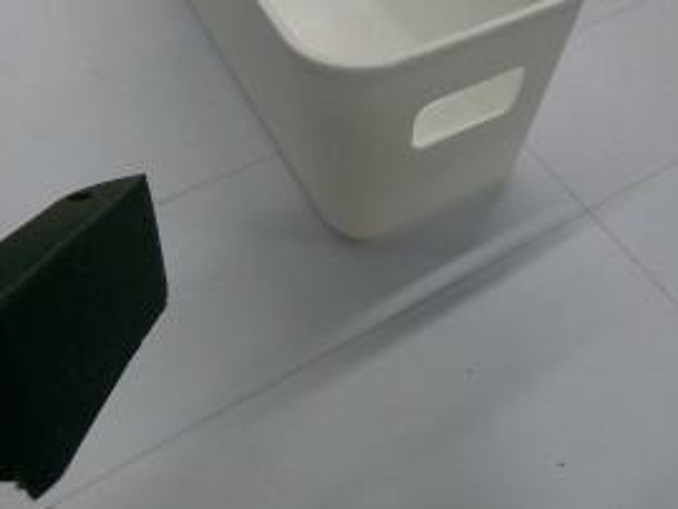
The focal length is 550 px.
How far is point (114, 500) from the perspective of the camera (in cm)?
17.7

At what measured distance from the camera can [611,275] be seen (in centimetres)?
20.3

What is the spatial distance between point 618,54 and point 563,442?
200 mm

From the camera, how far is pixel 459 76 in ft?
0.49

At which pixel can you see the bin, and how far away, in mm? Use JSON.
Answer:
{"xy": [389, 79], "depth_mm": 138}

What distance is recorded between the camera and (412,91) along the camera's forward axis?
5.72 inches

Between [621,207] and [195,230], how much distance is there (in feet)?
0.58

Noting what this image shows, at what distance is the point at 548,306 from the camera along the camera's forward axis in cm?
19.8

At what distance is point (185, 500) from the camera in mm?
175

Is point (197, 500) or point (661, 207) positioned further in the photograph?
point (661, 207)

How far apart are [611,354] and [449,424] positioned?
0.06 m

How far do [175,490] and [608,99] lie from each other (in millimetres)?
244

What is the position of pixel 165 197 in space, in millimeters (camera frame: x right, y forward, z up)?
(-72, 235, 24)

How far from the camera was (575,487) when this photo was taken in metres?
0.17

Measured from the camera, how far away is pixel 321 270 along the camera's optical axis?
8.38 inches

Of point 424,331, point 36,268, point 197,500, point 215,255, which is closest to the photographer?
point 36,268

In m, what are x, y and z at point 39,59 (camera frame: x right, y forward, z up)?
(-0.148, 0.284, 0.097)

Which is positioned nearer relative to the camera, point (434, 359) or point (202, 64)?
point (434, 359)
